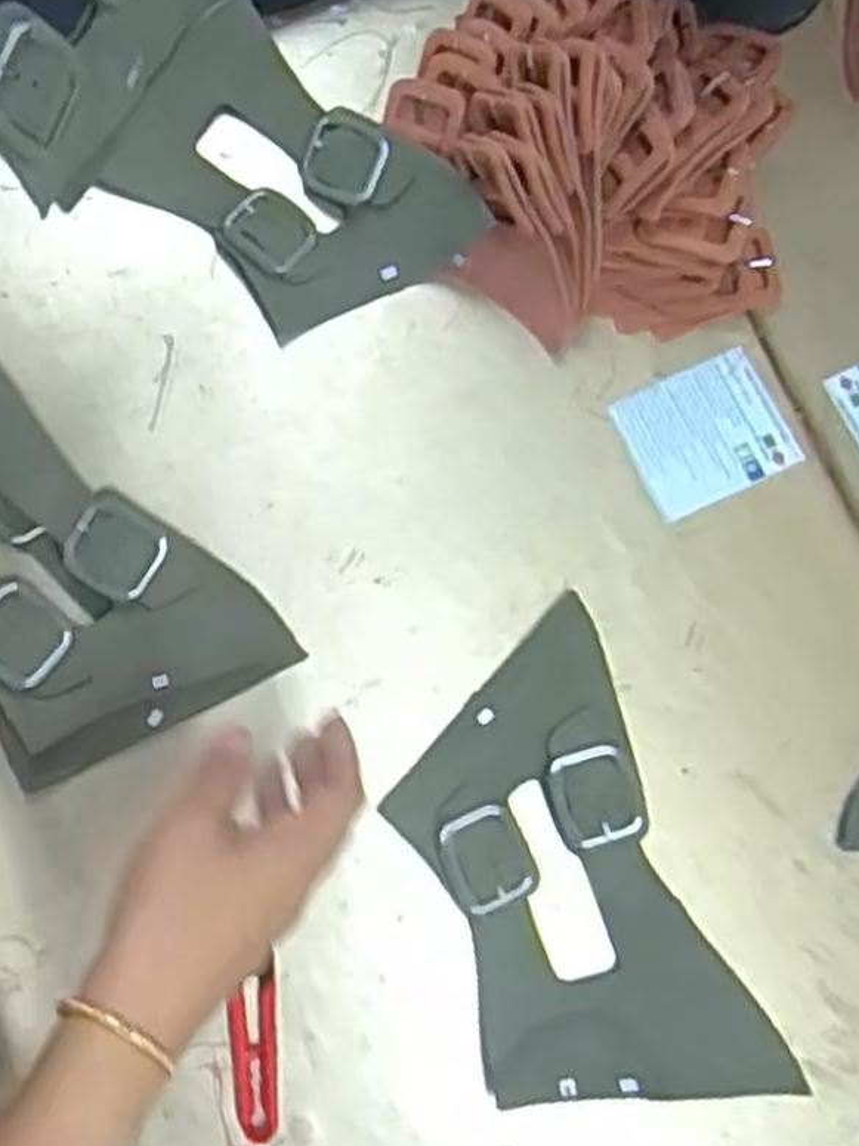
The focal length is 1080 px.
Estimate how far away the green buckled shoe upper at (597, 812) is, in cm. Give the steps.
Edge pixels: (564, 594), (798, 1094)
Real span ≈ 27.3 cm
Span in pixels = √((798 - 564)² + (1094 - 594)²) = 552 px
Depth = focal length × real span / span in pixels = 1080 × 27.3 / 552 = 53.4 cm
